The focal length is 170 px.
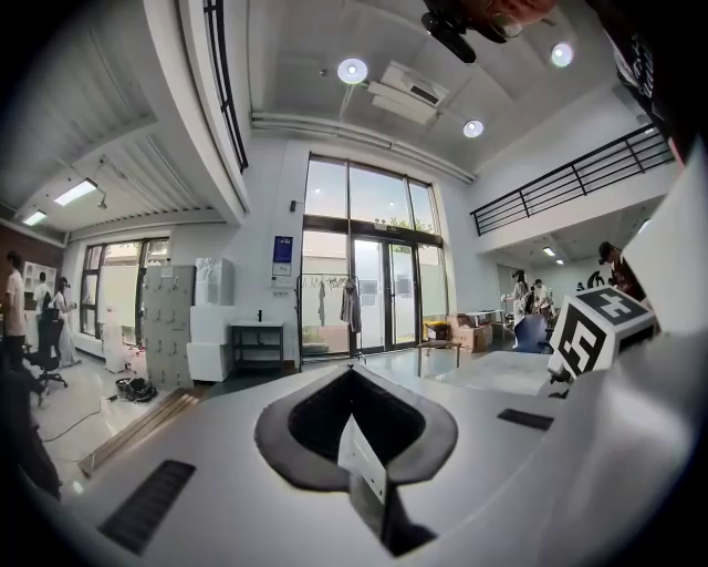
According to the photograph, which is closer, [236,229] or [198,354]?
[198,354]

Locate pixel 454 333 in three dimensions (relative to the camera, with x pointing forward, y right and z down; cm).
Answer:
(314.1, 224.0, 105.6)

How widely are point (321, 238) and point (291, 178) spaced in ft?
4.136

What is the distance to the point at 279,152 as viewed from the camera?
2648 millimetres

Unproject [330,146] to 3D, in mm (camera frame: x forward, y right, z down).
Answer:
(2971, -395, -2941)

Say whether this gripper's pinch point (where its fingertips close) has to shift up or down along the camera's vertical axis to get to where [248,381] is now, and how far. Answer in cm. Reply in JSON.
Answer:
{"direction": "down", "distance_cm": 118.5}

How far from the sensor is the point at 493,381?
44.8cm

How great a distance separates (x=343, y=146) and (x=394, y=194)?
5.198 ft

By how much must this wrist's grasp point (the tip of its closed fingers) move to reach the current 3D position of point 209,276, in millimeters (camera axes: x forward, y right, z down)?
(1720, -1835, -159)

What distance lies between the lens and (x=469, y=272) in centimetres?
366.9

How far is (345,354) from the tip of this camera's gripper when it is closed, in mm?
2998

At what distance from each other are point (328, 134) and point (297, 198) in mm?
1660

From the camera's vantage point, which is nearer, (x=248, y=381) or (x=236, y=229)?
(x=248, y=381)

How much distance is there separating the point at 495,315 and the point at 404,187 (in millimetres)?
3906

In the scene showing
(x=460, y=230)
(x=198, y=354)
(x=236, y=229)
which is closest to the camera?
(x=198, y=354)

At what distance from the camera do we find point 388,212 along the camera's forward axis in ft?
11.443

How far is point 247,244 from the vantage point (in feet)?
7.676

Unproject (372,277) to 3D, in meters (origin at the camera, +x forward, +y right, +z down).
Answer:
(3.210, 0.454, -0.134)

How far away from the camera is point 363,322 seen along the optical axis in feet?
10.045

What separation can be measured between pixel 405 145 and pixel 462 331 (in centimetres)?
422.6

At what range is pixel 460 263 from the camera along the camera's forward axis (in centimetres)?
361.3

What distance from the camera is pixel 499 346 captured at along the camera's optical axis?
257.3 cm

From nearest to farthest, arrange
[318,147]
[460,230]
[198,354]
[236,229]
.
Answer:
[198,354]
[236,229]
[318,147]
[460,230]

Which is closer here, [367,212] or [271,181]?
[271,181]

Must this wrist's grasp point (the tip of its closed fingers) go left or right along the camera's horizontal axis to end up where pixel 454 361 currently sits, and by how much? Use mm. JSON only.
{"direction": "right", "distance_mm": 1641}

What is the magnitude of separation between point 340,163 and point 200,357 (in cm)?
431.7

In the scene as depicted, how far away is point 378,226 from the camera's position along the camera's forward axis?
10.862 ft
